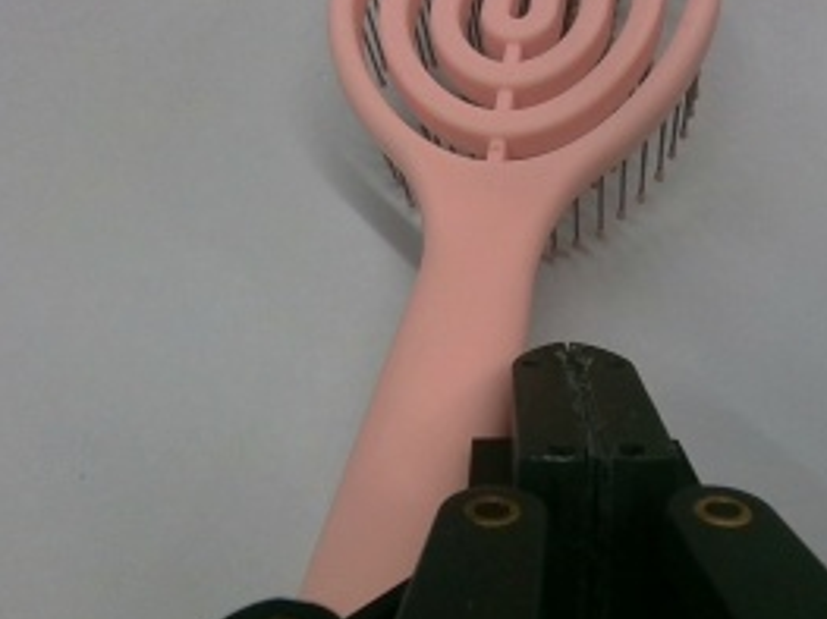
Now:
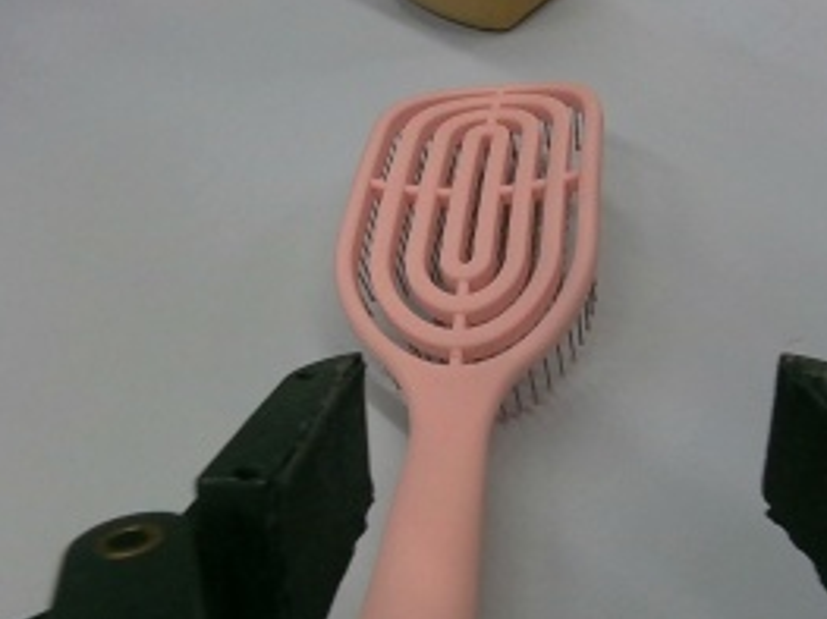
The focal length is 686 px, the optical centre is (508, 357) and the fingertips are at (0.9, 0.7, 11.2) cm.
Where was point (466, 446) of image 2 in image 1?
[504, 268]
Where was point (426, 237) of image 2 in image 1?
out of view
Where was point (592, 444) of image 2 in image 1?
[666, 300]
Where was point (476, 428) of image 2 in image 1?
[519, 246]
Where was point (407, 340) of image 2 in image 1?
[428, 124]
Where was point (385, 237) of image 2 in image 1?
out of view
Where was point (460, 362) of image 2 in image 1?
[502, 157]
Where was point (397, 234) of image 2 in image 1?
out of view
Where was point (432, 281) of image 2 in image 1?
[468, 41]
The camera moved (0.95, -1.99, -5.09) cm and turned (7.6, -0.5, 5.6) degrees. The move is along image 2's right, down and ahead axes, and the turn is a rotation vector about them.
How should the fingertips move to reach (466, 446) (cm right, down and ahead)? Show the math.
Match in image 1: (504, 268)
Lens distortion: small
With the camera's turn undone = (504, 268) rotated by (-7.6, 0.5, -5.6) degrees = (506, 360)
Parallax in y = 360 − 446 = -86 px
Pixels from centre = 360 − 357 = 3 px
Depth = (focal length × move down − pixels from centre × move ahead) ÷ parallax = (686 × (-1.99) − 3 × (-5.09)) ÷ (-86) = (-1365.14 − (-15.27)) ÷ (-86) = -1349.87 ÷ (-86) = 15.7 cm
Right of the camera = (x − centre x) × depth ÷ focal length = (466 − 508) × 15.7 ÷ 686 = -1.0 cm
Down from the camera = (y − centre y) × depth ÷ focal length = (446 − 357) × 15.7 ÷ 686 = 2.0 cm
Offset = (right, down, depth) − fingertips = (-1.0, 2.0, 15.7) − (0.9, 0.7, 11.2) = (-1.9, 1.3, 4.5) cm
Between the fingers? no
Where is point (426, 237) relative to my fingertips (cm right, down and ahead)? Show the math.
Match in image 1: out of view, so can't triangulate
Estimated depth ≈ 19.0 cm
Right of the camera = (x − centre x) × depth ÷ focal length = (426 − 508) × 19.0 ÷ 686 = -2.3 cm
Down from the camera = (y − centre y) × depth ÷ focal length = (237 − 357) × 19.0 ÷ 686 = -3.3 cm
Offset = (right, down, depth) − fingertips = (-2.3, -3.3, 19.0) − (0.9, 0.7, 11.2) = (-3.2, -4.0, 7.8) cm
Between the fingers? no
